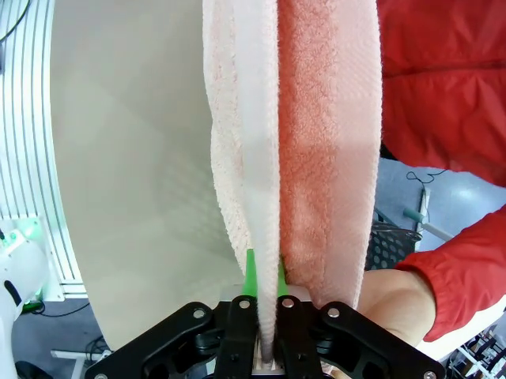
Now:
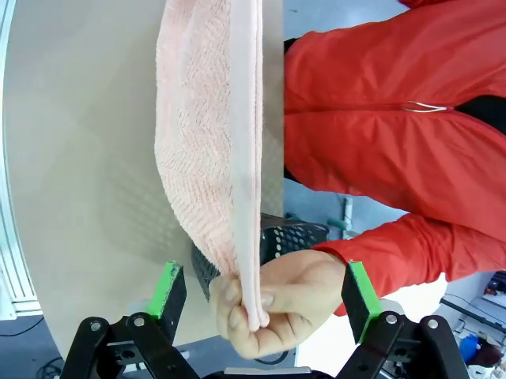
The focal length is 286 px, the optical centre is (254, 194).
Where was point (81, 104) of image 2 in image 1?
[135, 78]
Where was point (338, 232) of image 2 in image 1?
[413, 224]
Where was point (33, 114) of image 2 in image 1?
[81, 90]
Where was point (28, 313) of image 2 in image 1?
[75, 295]
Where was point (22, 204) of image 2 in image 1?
[70, 187]
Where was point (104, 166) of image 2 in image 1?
[163, 148]
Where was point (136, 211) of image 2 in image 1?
[198, 198]
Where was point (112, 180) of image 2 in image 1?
[172, 163]
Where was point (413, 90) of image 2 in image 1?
out of view
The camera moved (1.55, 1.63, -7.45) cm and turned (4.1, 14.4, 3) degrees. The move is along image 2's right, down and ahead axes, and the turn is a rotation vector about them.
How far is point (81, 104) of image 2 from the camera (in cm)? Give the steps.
Same point in image 1: (135, 78)
Lens distortion: too large to triangulate
Estimated depth ≈ 44.0 cm
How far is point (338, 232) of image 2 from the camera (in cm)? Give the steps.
Same point in image 1: (413, 224)
Lens distortion: too large to triangulate
Estimated depth ≈ 208.4 cm
